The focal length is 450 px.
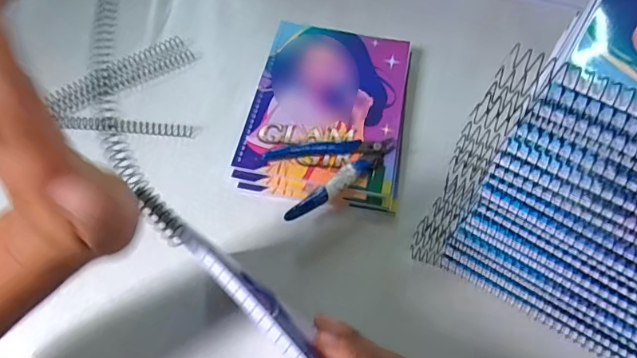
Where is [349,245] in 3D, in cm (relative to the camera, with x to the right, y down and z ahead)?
(2.7, 5.8, 39.4)

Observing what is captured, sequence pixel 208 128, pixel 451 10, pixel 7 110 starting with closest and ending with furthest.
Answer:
pixel 7 110 → pixel 208 128 → pixel 451 10

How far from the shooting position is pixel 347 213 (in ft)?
1.332

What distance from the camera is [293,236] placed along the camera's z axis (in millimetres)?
395

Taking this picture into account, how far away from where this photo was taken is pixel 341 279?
38.2 cm

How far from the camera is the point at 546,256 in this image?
317 mm

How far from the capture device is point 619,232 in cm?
26.9

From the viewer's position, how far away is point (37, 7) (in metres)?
0.513

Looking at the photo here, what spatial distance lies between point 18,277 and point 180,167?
0.207 metres

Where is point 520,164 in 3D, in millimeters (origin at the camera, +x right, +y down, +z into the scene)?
(124, -9, 276)

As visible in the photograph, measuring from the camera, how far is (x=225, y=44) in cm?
50.7

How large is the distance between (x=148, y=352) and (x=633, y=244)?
1.125ft

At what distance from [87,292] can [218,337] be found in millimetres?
113

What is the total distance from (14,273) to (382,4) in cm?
51.3

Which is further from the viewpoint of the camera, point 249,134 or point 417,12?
point 417,12

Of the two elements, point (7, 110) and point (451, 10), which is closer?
point (7, 110)

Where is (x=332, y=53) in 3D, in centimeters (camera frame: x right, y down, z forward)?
(1.5, -13.5, 48.7)

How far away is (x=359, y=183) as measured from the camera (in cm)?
40.4

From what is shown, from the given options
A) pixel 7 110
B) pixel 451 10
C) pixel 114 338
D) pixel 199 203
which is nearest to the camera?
pixel 7 110

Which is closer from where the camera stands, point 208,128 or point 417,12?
point 208,128

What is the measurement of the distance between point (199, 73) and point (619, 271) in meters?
0.415

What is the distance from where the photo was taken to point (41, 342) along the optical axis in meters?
0.342

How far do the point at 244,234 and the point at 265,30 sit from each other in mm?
254
